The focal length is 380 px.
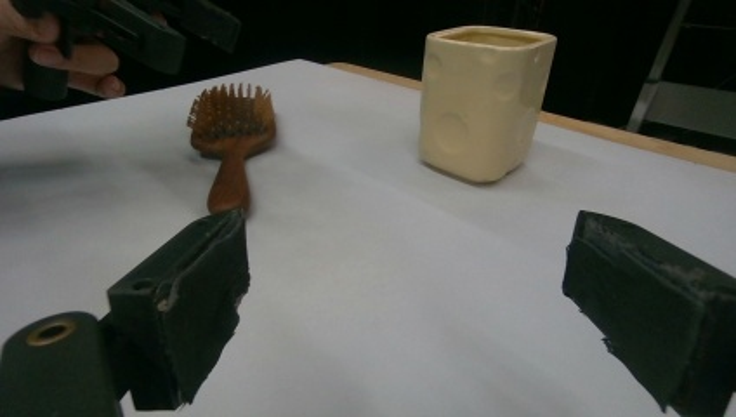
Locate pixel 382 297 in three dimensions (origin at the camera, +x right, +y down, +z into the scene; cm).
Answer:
(0.9, 5.0, 21.4)

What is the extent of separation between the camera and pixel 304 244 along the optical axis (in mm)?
254

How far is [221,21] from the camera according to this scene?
25.5cm

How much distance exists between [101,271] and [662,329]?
0.902ft

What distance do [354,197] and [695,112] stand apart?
5.308 ft

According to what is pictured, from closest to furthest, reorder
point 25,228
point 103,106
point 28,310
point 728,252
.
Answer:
point 28,310
point 728,252
point 25,228
point 103,106

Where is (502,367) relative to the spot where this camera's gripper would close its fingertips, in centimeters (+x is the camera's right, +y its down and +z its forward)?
(5.6, 6.7, 6.6)

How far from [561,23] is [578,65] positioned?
174 mm

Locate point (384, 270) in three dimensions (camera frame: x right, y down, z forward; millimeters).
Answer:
(11, 38, 233)

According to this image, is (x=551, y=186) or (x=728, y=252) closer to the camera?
(x=728, y=252)

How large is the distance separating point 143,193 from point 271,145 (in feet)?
0.414

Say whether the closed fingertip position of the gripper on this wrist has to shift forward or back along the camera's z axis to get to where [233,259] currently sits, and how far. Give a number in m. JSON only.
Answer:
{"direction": "back", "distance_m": 0.024}

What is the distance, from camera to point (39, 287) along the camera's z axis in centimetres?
22.3

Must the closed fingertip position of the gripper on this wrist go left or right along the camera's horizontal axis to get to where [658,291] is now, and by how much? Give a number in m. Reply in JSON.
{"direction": "right", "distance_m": 0.040}

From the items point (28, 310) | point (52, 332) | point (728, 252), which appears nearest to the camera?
point (52, 332)

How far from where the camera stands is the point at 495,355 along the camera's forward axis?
7.21 inches

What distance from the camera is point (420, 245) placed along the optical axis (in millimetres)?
252

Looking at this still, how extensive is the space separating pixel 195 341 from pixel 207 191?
0.259 meters

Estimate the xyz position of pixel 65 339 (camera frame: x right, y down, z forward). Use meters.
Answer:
(-0.049, 0.021, 0.061)

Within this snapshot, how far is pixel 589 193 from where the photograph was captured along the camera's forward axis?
0.303 m

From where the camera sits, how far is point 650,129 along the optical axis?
1.445 meters

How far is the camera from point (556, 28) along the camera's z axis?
1.463 metres

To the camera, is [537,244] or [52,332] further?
[537,244]

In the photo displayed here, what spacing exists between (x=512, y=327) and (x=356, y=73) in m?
0.502

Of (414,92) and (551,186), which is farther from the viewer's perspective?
(414,92)

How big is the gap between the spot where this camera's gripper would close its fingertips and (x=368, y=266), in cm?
12.6

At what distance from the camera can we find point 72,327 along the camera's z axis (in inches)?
2.51
